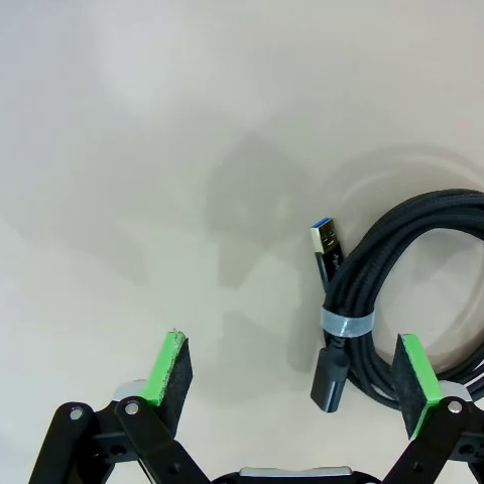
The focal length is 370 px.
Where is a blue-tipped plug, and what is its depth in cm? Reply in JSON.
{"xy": [325, 242], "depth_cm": 15.9}
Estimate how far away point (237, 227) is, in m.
0.167
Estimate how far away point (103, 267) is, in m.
0.173
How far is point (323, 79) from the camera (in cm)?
14.7
